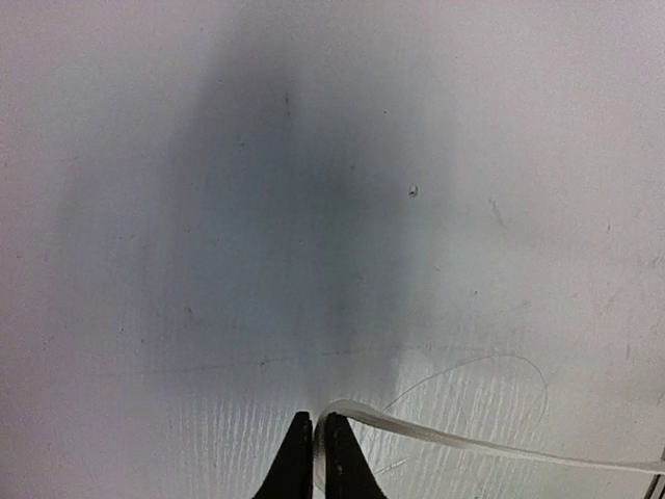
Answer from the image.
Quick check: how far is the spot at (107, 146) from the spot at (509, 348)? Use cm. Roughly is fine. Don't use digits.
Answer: Twenty centimetres
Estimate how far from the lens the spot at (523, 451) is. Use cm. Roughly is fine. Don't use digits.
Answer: Fourteen centimetres
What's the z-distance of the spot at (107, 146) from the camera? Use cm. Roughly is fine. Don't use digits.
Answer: Thirteen centimetres
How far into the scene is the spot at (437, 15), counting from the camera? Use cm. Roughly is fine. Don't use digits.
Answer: Fourteen centimetres
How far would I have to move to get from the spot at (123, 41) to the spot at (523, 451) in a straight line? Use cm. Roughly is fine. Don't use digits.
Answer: Twenty-eight centimetres
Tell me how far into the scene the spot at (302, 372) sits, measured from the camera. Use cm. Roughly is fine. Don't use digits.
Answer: Thirteen centimetres
